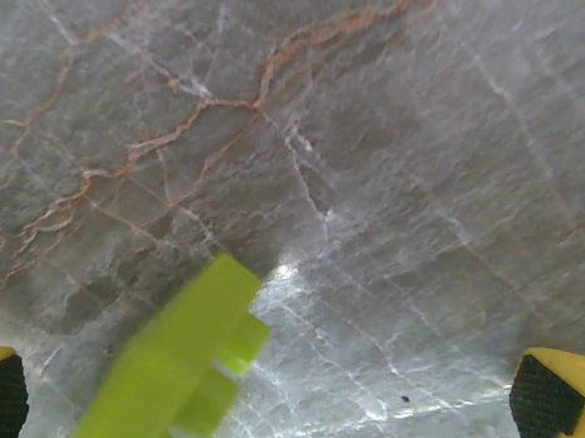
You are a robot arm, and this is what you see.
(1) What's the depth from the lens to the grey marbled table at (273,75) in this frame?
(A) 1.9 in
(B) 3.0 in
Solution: B
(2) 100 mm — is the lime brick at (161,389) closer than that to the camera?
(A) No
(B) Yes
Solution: B
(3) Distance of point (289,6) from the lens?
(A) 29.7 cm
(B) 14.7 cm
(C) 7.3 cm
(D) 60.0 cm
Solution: C
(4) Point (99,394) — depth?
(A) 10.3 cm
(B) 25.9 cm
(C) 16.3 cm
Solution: A
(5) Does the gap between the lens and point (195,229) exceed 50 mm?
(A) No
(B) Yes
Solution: B
